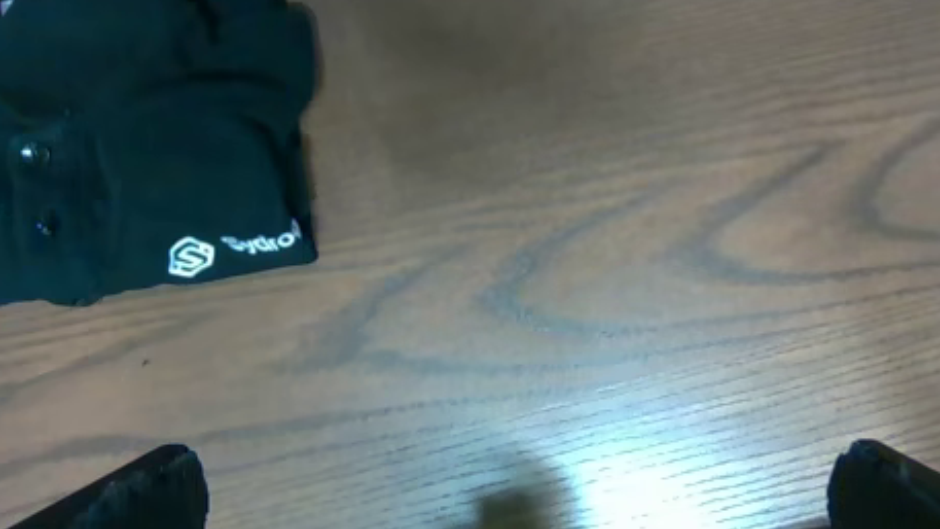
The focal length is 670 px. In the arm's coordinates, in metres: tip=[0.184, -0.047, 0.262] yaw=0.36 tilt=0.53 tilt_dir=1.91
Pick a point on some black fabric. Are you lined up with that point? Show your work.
Black fabric: pixel (89, 68)
Spot straight below the gripper: (513, 340)
Gap right in the image ≈ -0.213 m
Gap up in the image ≈ 0.135 m
Image right, in the arm's axes = (cos(yaw), sin(yaw)) = (cos(0.36), sin(0.36)) = (0.936, 0.352)
Image up, in the arm's axes = (-sin(yaw), cos(yaw)) = (-0.352, 0.936)
Move = gap right × image right + gap up × image up = -0.213 × (0.936, 0.352) + 0.135 × (-0.352, 0.936) = (-0.247, 0.051) m
Target = tip + move = (0.184, -0.047) + (-0.247, 0.051) = (-0.063, 0.004) m
Distance to move = √((-0.247)² + 0.051²) = 0.252 m
Lined up (within 0.02 m)? 0.252 ≥ 0.02, so no
